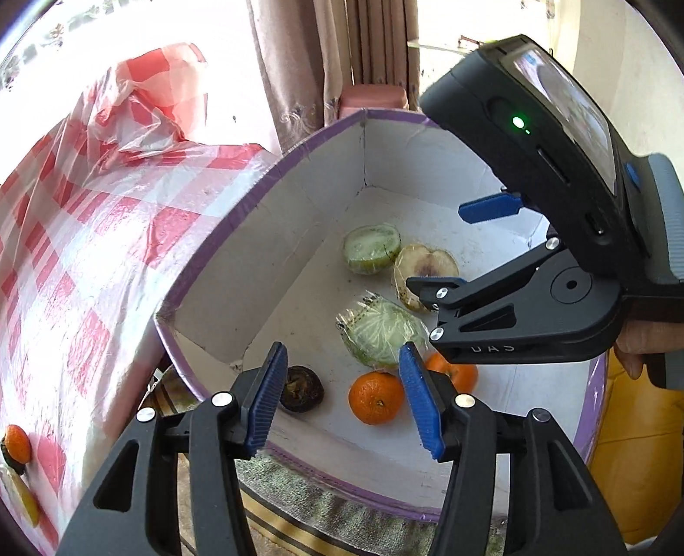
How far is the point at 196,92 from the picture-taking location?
0.273 m

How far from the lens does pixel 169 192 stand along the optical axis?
208mm

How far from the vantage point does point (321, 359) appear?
22.2 cm

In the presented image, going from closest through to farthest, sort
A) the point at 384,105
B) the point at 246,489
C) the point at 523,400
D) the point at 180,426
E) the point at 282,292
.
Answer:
the point at 180,426 → the point at 246,489 → the point at 523,400 → the point at 282,292 → the point at 384,105

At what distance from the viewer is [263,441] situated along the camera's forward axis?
7.1cm

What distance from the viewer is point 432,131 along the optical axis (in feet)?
0.838

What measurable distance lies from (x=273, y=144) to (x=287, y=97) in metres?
0.248

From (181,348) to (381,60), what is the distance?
1487 mm

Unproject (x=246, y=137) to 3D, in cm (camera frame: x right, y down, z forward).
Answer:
(-39.8, -58.9, 95.3)

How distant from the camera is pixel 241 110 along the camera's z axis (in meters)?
0.854

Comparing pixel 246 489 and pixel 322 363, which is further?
pixel 322 363

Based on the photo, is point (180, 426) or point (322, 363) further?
point (322, 363)

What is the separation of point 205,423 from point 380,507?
2.69 inches

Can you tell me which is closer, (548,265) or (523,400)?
(548,265)

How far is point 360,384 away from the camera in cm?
17.9

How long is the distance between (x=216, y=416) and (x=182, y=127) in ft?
1.275

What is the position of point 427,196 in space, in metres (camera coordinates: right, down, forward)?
(0.110, -0.104, 0.319)

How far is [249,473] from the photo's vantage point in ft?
0.315

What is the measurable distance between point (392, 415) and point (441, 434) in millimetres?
121

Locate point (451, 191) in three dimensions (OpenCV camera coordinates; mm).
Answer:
(134, -107, 299)

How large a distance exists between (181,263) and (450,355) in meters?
0.167

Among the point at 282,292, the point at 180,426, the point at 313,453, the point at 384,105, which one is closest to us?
the point at 180,426

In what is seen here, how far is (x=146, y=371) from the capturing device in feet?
0.410
